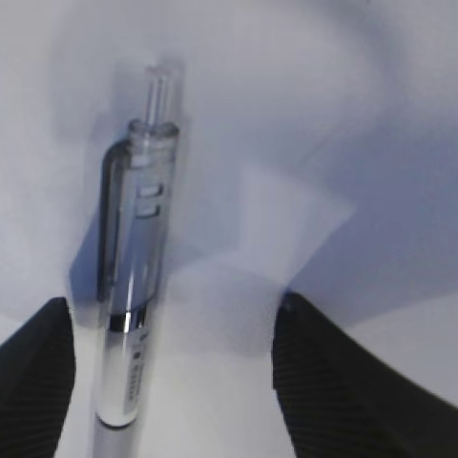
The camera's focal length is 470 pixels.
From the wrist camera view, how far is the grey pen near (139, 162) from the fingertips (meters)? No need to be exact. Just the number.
0.04

